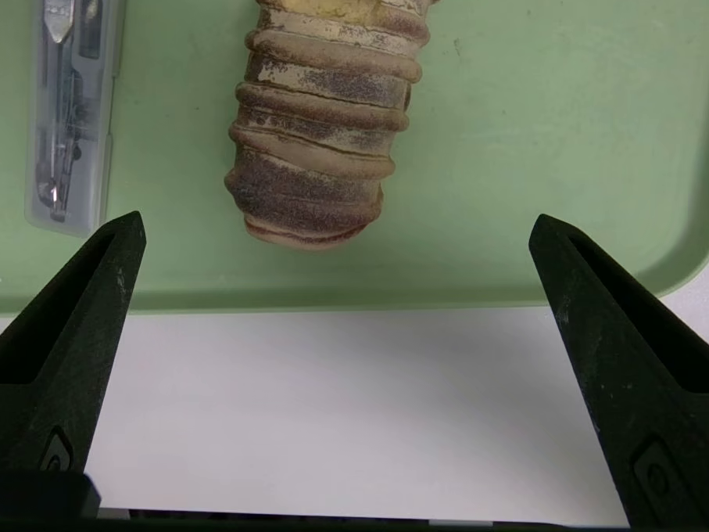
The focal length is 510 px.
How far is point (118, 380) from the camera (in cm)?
28.6
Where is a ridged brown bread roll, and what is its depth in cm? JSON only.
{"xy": [338, 37], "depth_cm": 17.5}
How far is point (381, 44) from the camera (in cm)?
17.6
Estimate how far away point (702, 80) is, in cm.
20.2
